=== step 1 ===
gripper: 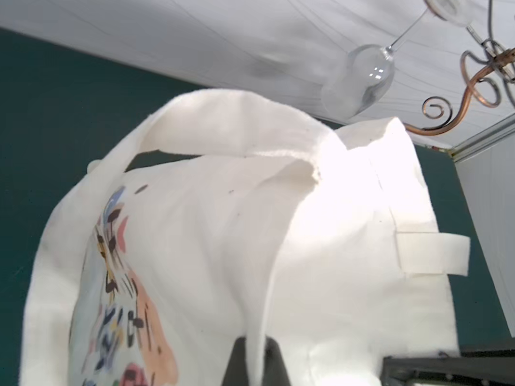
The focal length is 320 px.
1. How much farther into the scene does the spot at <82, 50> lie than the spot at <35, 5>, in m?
0.068 meters.
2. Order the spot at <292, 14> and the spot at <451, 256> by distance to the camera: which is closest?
The spot at <451, 256>.
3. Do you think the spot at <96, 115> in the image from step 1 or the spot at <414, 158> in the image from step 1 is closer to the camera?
The spot at <414, 158> in the image from step 1.
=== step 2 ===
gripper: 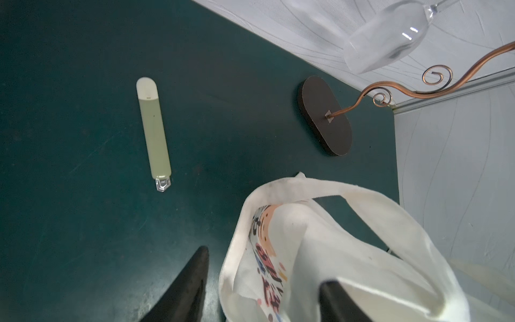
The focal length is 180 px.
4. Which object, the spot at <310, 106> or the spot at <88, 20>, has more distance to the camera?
The spot at <310, 106>.
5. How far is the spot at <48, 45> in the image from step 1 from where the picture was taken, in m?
0.468 meters.
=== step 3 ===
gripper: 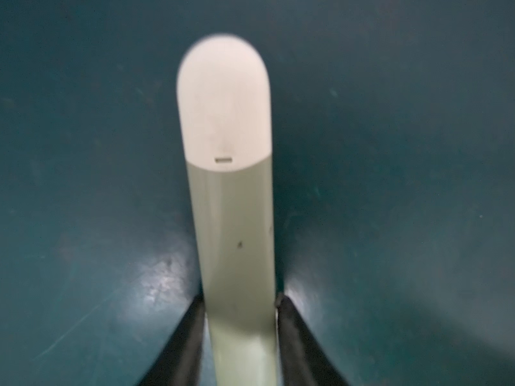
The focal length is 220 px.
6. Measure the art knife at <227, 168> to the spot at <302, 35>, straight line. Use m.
0.047 meters.
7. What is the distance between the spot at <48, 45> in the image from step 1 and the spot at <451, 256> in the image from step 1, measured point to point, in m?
0.562 meters.
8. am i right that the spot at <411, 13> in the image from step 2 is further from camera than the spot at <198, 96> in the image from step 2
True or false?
False.
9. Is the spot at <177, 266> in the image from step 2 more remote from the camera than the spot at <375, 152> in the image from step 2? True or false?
False.
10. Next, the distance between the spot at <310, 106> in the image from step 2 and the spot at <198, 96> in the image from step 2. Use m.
0.261 meters.
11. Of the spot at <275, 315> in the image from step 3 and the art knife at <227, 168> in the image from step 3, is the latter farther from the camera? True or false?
False.
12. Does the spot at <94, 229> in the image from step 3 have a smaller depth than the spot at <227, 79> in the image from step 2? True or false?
True.
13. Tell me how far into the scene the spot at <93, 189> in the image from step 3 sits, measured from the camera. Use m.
0.077 meters.
